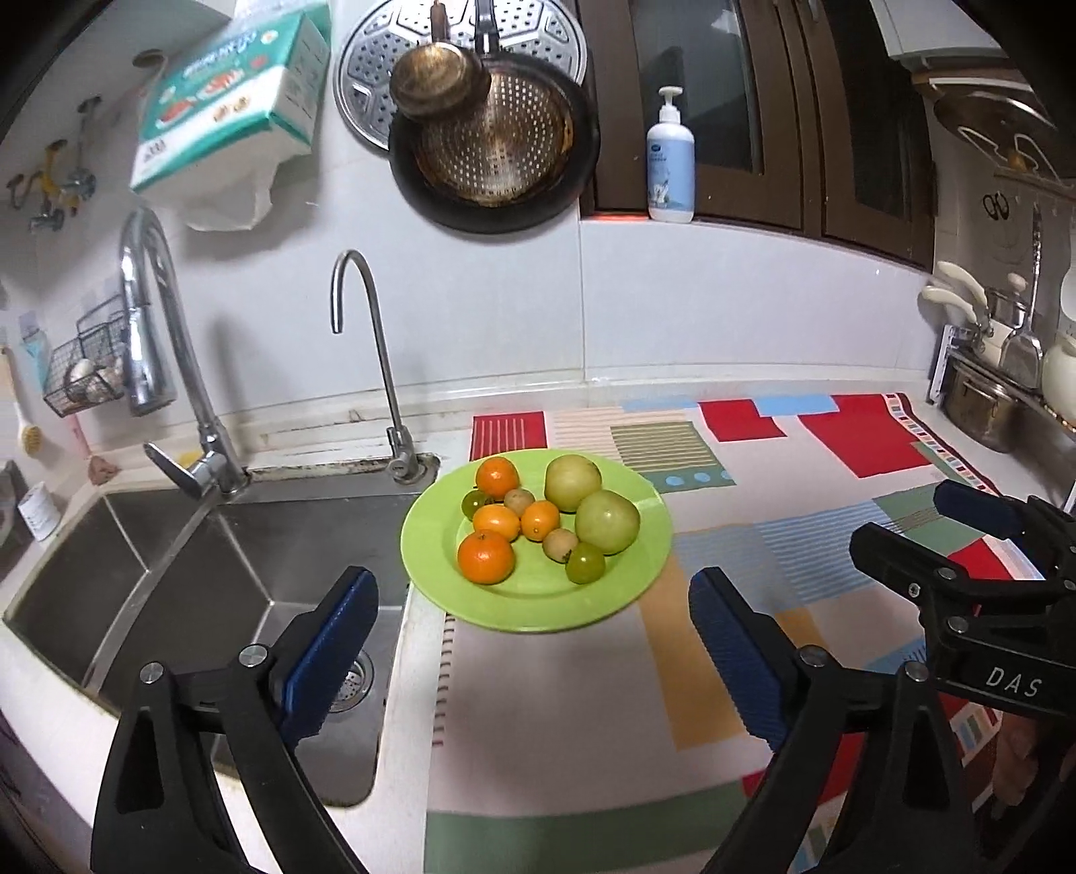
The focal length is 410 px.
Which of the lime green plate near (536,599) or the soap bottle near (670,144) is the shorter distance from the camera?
That's the lime green plate.

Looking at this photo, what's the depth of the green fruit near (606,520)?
Looks like 29.4 centimeters.

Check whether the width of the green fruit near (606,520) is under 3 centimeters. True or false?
false

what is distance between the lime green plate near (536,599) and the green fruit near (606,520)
About 7.6 centimeters, straight-line.

